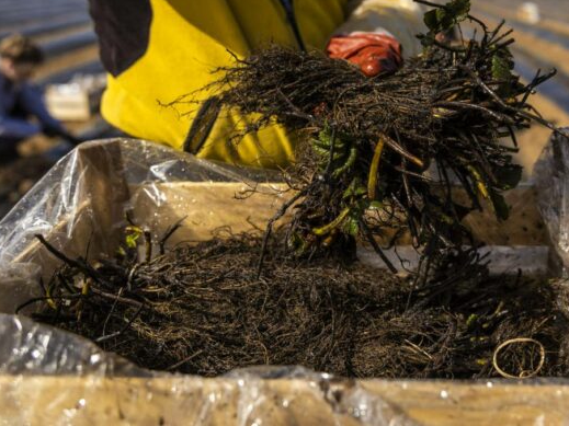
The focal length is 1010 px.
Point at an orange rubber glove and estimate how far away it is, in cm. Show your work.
Position in the image: (367, 52)
Endpoints: (327, 44), (402, 59)
Size in pixels = sqrt((402 - 327)^2 + (59 - 44)^2) = 76 px
Actual size ≈ 11.0 cm
Depth = focal length * actual size / size in pixels = 1010 * 11.0 / 76 = 146.2 cm
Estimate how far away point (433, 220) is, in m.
1.303
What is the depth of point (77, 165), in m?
1.439
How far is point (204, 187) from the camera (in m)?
1.499
